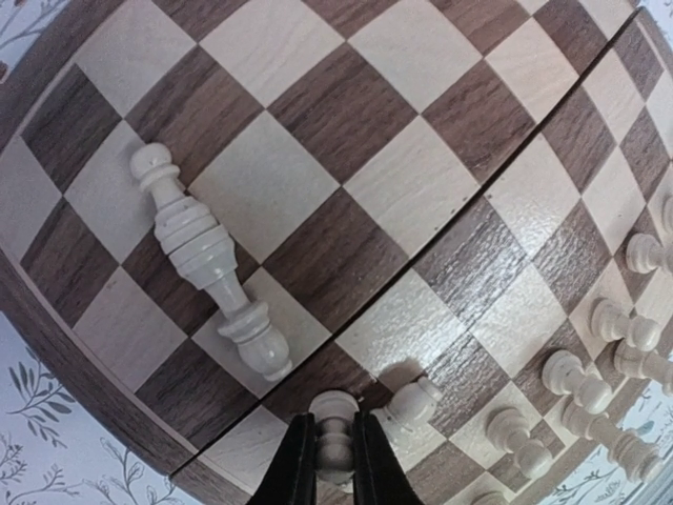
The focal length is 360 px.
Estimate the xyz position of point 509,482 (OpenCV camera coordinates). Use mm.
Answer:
(75, 100, 118)

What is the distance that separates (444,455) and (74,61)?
0.602 ft

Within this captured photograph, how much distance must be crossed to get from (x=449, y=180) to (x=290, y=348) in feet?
0.22

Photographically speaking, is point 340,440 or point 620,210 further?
point 620,210

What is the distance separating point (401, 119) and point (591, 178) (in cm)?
7.4

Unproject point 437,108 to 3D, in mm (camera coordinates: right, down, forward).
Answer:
(30, -40, 95)

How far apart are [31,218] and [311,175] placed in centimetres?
9.2

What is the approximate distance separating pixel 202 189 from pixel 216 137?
1.5cm

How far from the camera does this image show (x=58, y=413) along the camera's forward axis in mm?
121

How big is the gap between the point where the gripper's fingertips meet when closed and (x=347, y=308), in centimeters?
3.5

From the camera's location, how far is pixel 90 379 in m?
0.10

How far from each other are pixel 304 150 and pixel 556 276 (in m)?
0.09

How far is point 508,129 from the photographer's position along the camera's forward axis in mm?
97

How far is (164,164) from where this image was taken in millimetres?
81

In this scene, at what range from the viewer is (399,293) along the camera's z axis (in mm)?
100

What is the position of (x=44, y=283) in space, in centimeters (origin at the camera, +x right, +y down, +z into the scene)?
(-9.4, 1.1, 9.0)

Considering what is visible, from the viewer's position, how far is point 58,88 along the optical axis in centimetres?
8.3

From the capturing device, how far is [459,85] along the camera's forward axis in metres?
0.09

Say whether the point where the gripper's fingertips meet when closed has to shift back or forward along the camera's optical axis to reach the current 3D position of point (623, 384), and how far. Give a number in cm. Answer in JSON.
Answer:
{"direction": "forward", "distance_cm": 2.6}

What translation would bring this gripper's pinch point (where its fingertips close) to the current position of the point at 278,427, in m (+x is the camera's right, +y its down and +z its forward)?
(-0.018, 0.005, 0.009)

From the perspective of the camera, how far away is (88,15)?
3.16 inches

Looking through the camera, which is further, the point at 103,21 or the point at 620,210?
the point at 620,210

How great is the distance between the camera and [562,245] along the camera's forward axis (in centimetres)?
10.5

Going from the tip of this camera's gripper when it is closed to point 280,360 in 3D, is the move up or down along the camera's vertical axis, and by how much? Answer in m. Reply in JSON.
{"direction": "up", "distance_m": 0.023}
